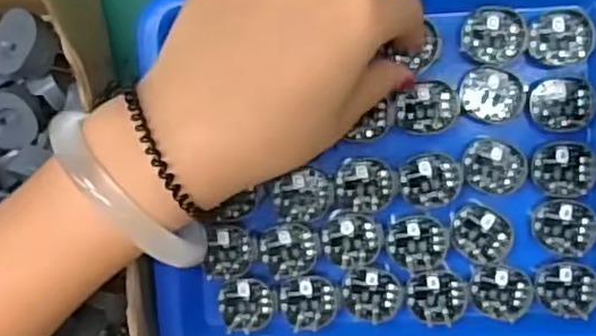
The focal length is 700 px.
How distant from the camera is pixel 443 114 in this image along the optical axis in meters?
0.315

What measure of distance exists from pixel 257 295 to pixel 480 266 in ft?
0.343

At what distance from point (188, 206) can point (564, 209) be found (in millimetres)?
179

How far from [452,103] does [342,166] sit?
5.8 centimetres

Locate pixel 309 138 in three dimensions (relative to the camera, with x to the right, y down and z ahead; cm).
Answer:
(0.4, -1.0, 24.1)

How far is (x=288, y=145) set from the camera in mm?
236

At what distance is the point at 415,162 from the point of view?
318 mm

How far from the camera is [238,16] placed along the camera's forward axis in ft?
0.755

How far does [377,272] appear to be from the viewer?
322mm

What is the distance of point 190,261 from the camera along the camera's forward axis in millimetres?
240

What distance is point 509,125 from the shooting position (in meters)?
0.313

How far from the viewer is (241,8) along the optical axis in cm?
23.1

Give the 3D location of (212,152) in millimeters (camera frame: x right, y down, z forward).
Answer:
(-28, -5, 225)

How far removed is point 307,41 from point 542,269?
16.7 cm

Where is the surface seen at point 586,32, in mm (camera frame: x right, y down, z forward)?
(127, -60, 304)

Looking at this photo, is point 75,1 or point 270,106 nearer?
point 270,106

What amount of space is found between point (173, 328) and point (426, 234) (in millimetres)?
123

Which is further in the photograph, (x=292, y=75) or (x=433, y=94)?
(x=433, y=94)

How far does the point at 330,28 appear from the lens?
0.225m

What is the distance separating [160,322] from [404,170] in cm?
13.0

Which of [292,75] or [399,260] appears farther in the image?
[399,260]
